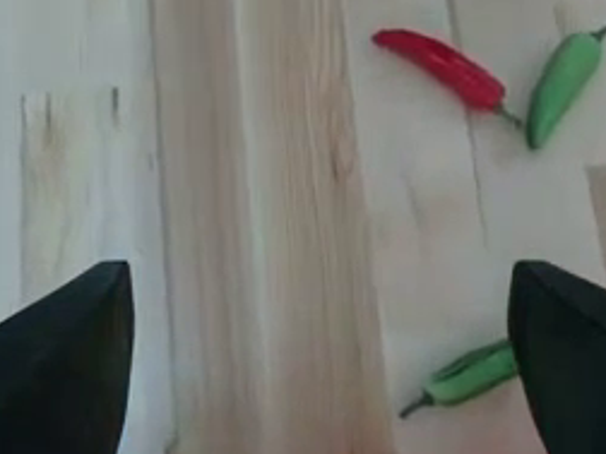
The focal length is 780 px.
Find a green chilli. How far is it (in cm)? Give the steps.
Location: (575, 58)
Endpoints: (526, 134), (595, 32)
Size in the image = √((595 - 526)² + (134 - 32)²) = 123 px
True size ≈ 4.9 cm
Distance from the camera = focal length · true size / size in the image = 780 · 4.9 / 123 = 31.1 cm
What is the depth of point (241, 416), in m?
0.275
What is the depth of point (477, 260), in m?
0.291
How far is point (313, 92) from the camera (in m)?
0.309
